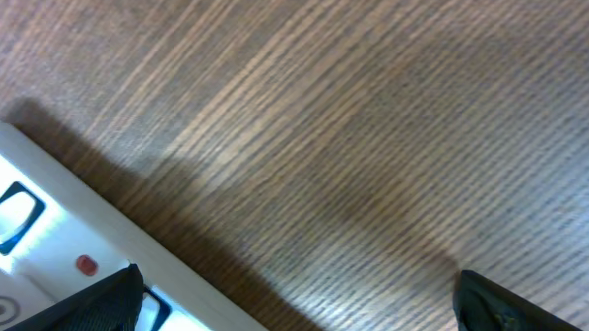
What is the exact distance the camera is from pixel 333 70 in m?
0.100

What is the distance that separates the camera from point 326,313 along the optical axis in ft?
0.351

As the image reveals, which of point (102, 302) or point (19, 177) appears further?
point (19, 177)

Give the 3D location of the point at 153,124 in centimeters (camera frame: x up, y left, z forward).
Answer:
(1.5, 5.0, 11.6)

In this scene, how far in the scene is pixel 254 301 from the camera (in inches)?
4.41

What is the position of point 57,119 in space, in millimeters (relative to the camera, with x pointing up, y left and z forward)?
(18, 90, 124)

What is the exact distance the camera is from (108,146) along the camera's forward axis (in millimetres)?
120

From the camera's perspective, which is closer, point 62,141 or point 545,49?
point 545,49

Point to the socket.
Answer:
(42, 238)

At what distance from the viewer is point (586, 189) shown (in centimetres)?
8.8

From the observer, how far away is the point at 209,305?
105 mm

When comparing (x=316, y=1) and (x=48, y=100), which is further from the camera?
(x=48, y=100)

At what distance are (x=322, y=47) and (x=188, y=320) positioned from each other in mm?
93

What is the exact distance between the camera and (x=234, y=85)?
0.108 meters

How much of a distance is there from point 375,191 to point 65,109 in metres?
0.118

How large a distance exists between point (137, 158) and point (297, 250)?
0.218 ft

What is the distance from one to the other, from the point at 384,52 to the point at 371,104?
0.016 meters

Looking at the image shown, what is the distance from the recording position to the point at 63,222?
0.344 feet
